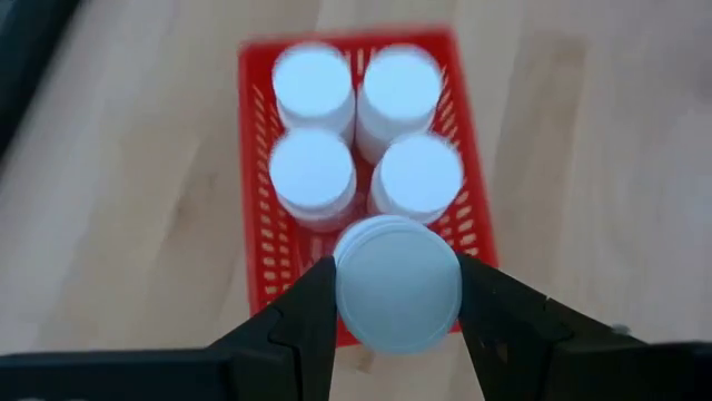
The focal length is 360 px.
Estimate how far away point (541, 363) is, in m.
0.060
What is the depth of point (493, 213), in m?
0.227
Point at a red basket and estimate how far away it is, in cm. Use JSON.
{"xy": [285, 248], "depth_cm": 19.1}
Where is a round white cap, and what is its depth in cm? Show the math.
Pixel: (398, 287)
Opposite edges: (395, 217), (402, 352)
Size in the image = sqrt((402 - 395)**2 + (352 - 217)**2) = 135 px
Physical size ~ 3.6 cm
Distance from the camera = focal length * physical size / size in the image = 360 * 3.6 / 135 = 9.6 cm
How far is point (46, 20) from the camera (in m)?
0.235
